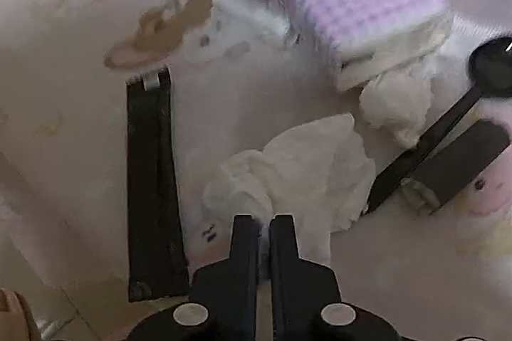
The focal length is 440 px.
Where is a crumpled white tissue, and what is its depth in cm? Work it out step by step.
Location: (298, 166)
Edges: (247, 150), (365, 203)
Size in the image = √((365 − 247)² + (203 − 150)²) = 129 px
Physical size ≈ 4.5 cm
Distance = focal length × physical size ÷ size in the image = 440 × 4.5 ÷ 129 = 15.3 cm
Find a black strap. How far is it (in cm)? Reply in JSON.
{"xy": [154, 191], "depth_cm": 16.1}
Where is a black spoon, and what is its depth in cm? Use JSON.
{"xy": [476, 85], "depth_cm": 17.5}
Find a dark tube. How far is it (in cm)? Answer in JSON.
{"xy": [458, 166], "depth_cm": 14.8}
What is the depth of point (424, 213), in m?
0.149
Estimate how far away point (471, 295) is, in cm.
12.9
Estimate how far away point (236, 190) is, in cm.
14.1
